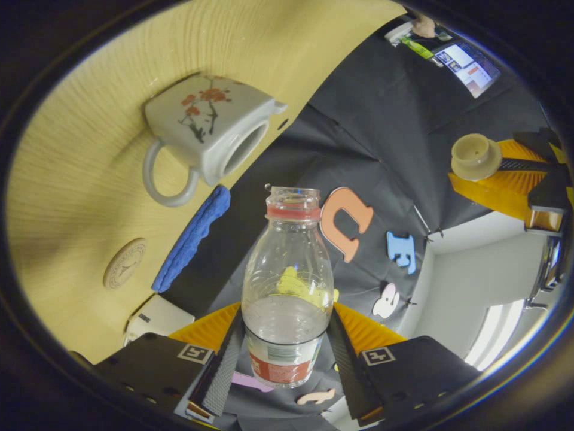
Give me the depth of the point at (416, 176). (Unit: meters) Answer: 0.933
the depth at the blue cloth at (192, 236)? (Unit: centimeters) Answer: 40.5
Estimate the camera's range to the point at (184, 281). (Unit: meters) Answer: 0.564
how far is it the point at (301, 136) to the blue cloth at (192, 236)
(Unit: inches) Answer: 28.4
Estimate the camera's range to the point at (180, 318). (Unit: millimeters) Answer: 445
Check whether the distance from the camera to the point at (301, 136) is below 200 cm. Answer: Yes.
